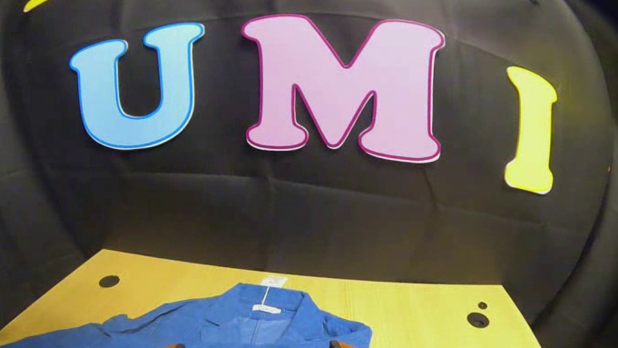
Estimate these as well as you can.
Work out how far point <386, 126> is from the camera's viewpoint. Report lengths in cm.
52.0 cm

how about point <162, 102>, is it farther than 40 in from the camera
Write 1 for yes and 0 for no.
0

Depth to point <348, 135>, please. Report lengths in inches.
21.0 in

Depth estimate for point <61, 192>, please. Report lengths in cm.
60.6 cm

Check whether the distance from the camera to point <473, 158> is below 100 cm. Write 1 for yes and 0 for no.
1

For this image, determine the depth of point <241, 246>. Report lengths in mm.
639 mm

